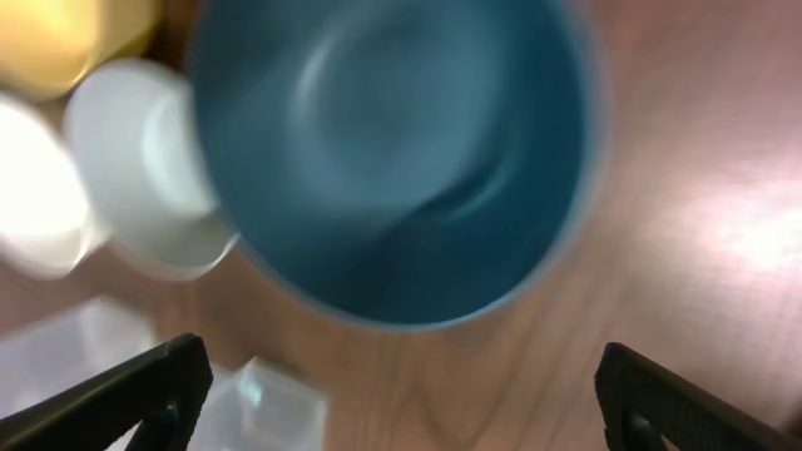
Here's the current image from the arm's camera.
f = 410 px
1. Where should a robot be, right or left of the yellow cup, to pull it away from the side edge of the picture it's nearest?
right
2. Seen from the wrist camera, if the yellow cup were carried over to a box held by the gripper, which way would the yellow cup move, left or right?
right
